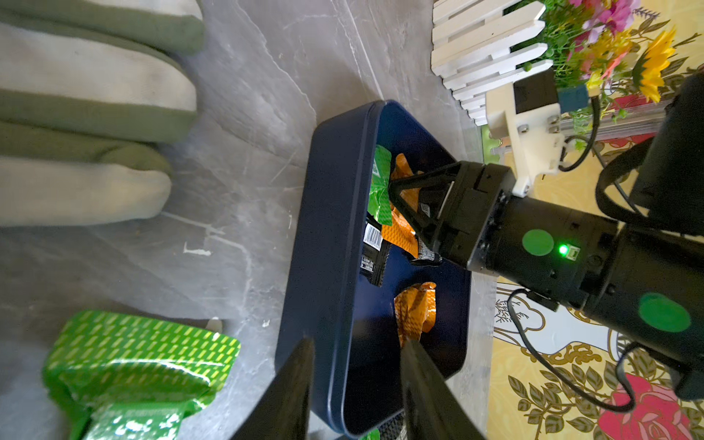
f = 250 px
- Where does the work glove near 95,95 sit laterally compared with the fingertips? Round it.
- For the fingers to line up with the work glove near 95,95, the hand should shift 10 centimetres left.
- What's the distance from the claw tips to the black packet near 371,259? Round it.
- Measured at the fingertips, my distance to the black packet near 371,259 is 12 centimetres.
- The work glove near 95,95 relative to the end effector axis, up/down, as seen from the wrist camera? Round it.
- The gripper's vertical error to the work glove near 95,95, expressed in its own frame, is 8 centimetres up.
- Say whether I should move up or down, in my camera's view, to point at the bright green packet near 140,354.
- For pointing at the bright green packet near 140,354, the required shift in the wrist image is down.
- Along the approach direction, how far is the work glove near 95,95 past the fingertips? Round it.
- The gripper's remaining advance to be level with the work glove near 95,95 is 4 centimetres.
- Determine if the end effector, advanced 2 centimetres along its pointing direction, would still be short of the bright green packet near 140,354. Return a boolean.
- false
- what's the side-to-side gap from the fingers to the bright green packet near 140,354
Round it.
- Relative to the jaws, the side-to-side position of the bright green packet near 140,354 is 9 centimetres left.
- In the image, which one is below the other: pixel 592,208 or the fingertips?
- The fingertips appear below pixel 592,208 in the image.
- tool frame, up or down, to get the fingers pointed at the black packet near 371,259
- In the gripper's frame, the vertical direction toward the black packet near 371,259 is down.
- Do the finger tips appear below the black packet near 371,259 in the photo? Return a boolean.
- True.
